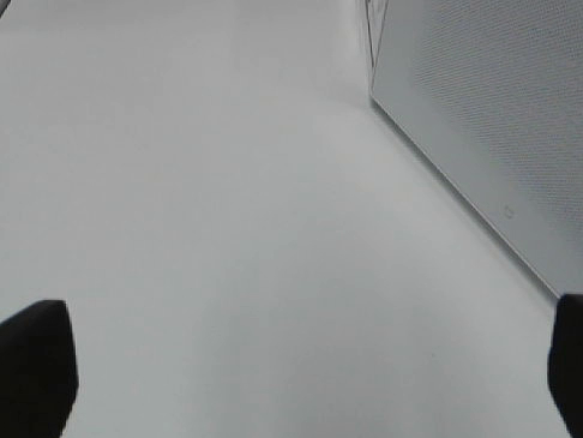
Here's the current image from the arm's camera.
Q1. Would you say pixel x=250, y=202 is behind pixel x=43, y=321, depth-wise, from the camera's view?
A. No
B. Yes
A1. B.

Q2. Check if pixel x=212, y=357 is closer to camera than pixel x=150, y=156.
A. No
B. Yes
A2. B.

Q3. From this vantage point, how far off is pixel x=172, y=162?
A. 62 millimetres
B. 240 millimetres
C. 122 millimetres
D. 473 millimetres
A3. D.

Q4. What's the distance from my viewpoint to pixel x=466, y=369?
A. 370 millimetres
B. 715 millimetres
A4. A.

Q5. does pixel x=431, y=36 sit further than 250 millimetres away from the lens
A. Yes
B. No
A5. A.

